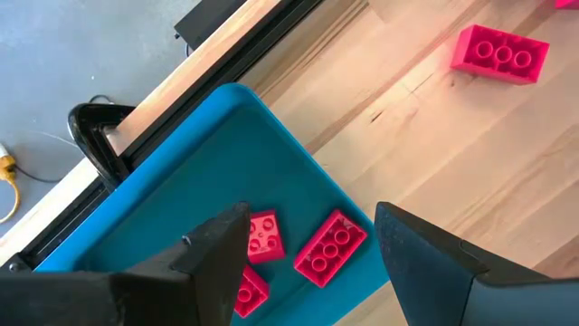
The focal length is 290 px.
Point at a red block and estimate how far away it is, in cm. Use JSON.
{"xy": [336, 240], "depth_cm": 26.1}
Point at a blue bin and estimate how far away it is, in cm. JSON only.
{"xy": [230, 159], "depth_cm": 27.4}
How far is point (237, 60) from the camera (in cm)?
24.8
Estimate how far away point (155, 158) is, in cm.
21.9
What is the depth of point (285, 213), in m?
0.280
